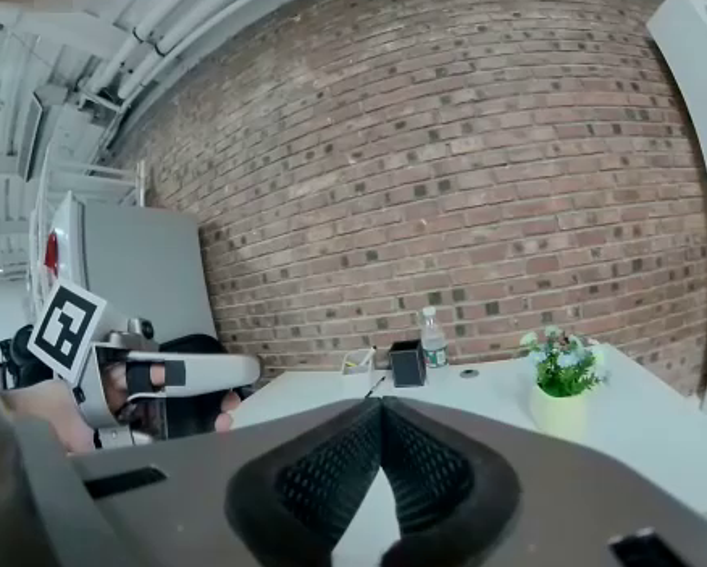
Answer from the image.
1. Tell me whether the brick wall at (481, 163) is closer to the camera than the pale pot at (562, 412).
No.
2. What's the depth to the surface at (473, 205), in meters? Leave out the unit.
0.670
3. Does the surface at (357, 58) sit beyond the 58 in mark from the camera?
No.
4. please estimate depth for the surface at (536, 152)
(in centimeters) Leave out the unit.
57.3
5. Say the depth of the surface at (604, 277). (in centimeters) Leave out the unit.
53.1
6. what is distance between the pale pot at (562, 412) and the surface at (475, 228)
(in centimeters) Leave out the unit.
54.4
